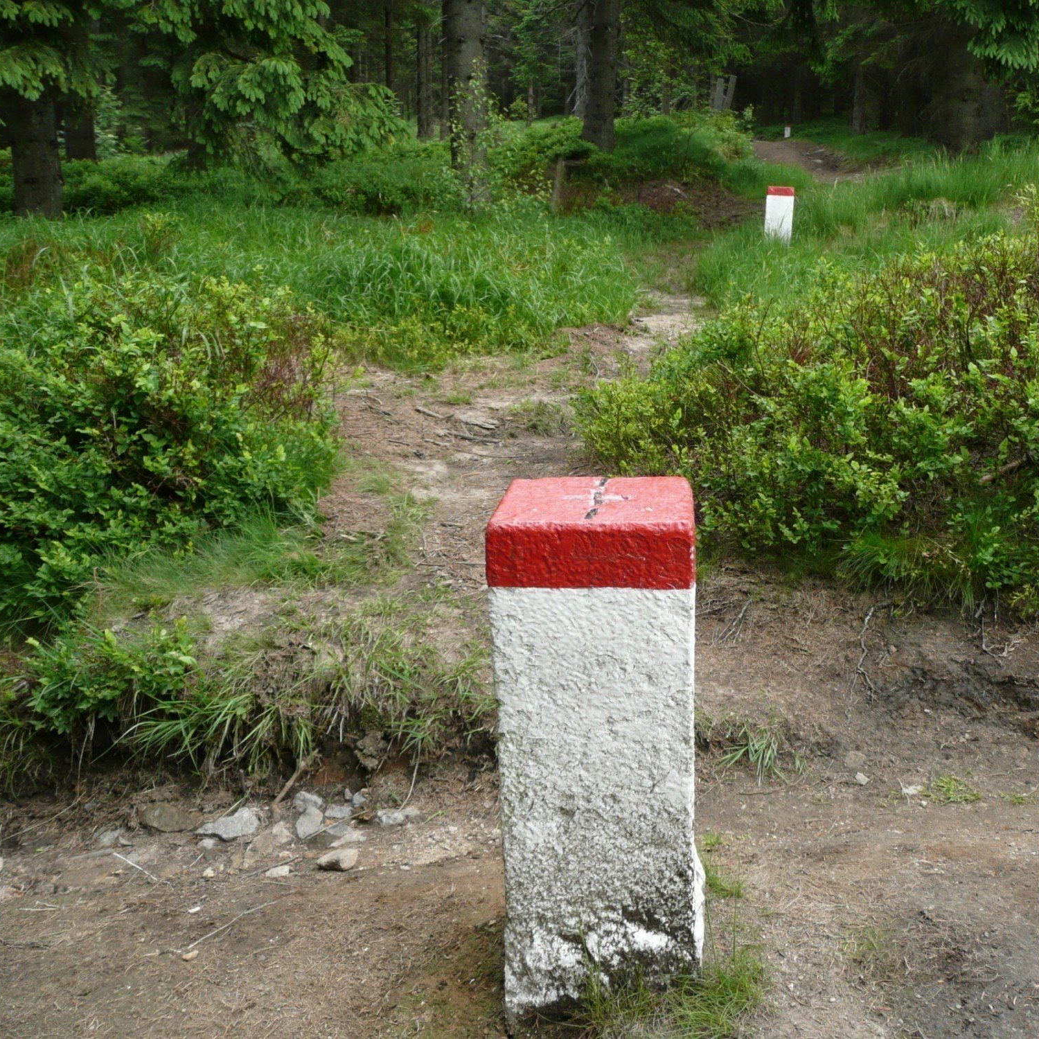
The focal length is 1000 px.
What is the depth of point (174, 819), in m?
3.680
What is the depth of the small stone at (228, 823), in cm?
360.9
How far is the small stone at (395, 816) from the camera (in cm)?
362.3
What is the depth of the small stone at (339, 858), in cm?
335.5
